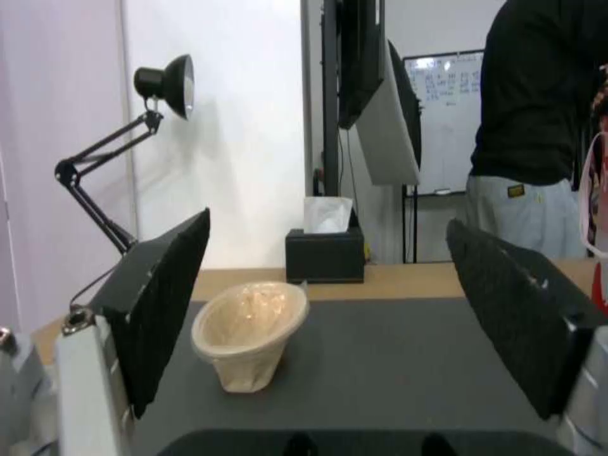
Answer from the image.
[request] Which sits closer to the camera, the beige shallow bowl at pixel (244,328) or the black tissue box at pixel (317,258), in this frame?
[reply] the beige shallow bowl
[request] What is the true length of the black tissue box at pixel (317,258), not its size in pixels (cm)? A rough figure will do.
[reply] 19 centimeters
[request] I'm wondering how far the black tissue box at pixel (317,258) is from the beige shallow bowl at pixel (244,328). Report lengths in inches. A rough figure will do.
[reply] 13 inches
